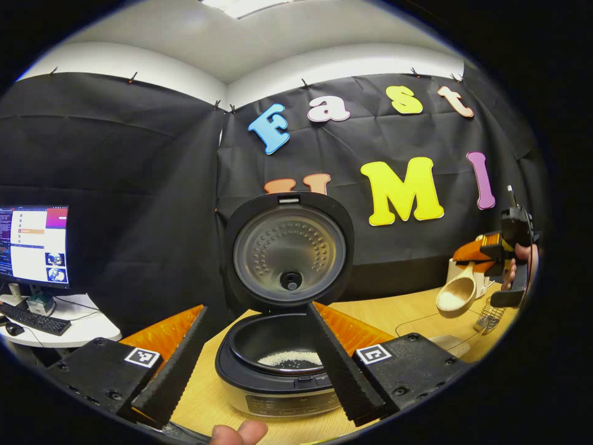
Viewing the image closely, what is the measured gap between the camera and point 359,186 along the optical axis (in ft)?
2.509

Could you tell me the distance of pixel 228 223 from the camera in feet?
0.967

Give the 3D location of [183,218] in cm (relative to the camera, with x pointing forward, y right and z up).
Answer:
(79.7, -51.7, 2.2)

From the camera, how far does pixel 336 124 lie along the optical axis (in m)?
0.812

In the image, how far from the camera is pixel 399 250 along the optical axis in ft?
2.237

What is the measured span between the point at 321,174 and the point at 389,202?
32.3cm

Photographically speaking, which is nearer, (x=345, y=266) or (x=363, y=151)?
(x=345, y=266)

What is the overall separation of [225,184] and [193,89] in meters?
1.175

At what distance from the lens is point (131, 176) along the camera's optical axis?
1.859 ft

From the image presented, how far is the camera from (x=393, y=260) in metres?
0.685

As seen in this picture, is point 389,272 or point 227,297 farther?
point 227,297

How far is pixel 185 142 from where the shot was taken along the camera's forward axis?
797 millimetres

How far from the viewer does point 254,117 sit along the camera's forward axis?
987mm

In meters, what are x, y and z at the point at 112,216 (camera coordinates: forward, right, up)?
(0.501, -0.695, 0.029)

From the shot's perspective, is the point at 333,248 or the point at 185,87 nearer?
the point at 333,248

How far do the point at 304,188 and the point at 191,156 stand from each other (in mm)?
601

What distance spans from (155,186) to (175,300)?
0.595m
